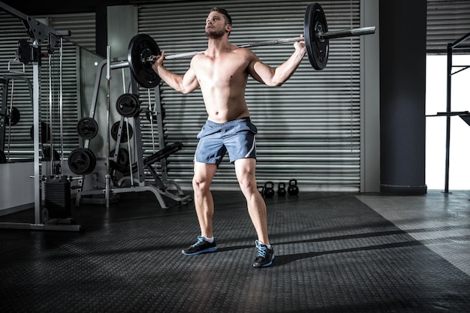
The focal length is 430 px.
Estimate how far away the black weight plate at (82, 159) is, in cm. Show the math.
Endpoints: (67, 161), (96, 161)
Actual size ≈ 27.7 cm
Size in pixels = 96 - 67 = 29 px
Depth = focal length × actual size / size in pixels = 430 × 27.7 / 29 = 410.7 cm
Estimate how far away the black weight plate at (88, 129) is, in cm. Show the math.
Endpoints: (87, 116), (87, 139)
Actual size ≈ 24.1 cm
Size in pixels = 139 - 116 = 23 px
Depth = focal length × actual size / size in pixels = 430 × 24.1 / 23 = 450.6 cm
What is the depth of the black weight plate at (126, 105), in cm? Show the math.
Endpoints: (115, 105), (140, 105)
Actual size ≈ 24.9 cm
Size in pixels = 140 - 115 = 25 px
Depth = focal length × actual size / size in pixels = 430 × 24.9 / 25 = 428.3 cm
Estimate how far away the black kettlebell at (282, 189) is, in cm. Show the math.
Endpoints: (281, 182), (281, 196)
Actual size ≈ 17.2 cm
Size in pixels = 196 - 182 = 14 px
Depth = focal length × actual size / size in pixels = 430 × 17.2 / 14 = 528.3 cm
